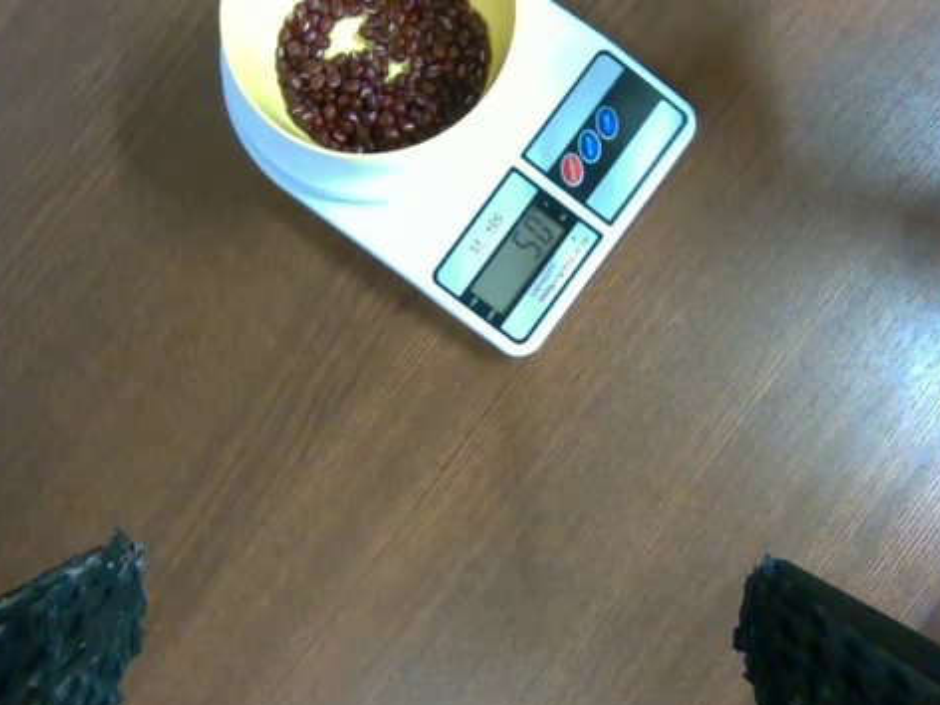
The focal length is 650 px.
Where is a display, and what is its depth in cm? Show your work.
Position in the image: (528, 245)
Opposite edges: (487, 301), (550, 217)
Size in pixels = √((550 − 487)² + (301 − 217)²) = 105 px
Real size ≈ 5.1 cm
Distance = focal length × real size / size in pixels = 650 × 5.1 / 105 = 31.6 cm
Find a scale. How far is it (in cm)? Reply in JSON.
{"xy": [498, 220], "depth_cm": 31.1}
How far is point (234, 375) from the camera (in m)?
0.332
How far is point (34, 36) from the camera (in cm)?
34.8
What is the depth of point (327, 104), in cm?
28.7
